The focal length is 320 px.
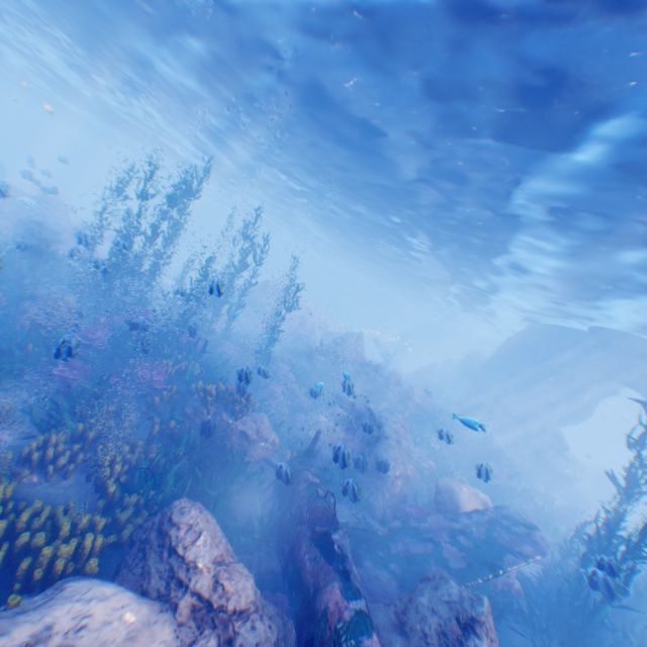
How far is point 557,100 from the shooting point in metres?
8.08

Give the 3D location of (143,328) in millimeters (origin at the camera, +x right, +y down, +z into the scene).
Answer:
(-5626, 142, 10086)

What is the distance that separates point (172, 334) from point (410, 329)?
197 ft

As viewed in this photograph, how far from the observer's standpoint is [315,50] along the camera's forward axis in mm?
10359

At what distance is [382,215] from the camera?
73.4 feet

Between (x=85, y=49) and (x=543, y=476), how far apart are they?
4251 cm

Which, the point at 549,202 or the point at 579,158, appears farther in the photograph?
the point at 549,202

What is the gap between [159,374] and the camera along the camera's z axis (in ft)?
34.1

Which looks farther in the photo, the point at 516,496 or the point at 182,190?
the point at 516,496

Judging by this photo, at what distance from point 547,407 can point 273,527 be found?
28.1 metres

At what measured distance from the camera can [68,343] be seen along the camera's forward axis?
280 inches

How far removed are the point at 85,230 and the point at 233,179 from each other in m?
25.1

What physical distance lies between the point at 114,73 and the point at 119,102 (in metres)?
6.90

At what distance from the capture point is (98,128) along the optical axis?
4259 cm

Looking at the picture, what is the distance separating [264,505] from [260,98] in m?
16.6

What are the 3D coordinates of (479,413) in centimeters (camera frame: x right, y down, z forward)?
(1403, 813, 2906)

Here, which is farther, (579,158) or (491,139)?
(491,139)

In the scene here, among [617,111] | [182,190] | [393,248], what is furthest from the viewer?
[393,248]

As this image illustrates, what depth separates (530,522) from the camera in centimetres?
918

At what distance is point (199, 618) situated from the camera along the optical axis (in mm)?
4676

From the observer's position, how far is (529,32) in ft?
22.7

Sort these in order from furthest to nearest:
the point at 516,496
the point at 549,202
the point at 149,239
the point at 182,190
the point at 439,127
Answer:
the point at 516,496 → the point at 182,190 → the point at 149,239 → the point at 549,202 → the point at 439,127

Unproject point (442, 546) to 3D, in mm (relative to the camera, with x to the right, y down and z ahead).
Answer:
(3069, 5760, 8359)
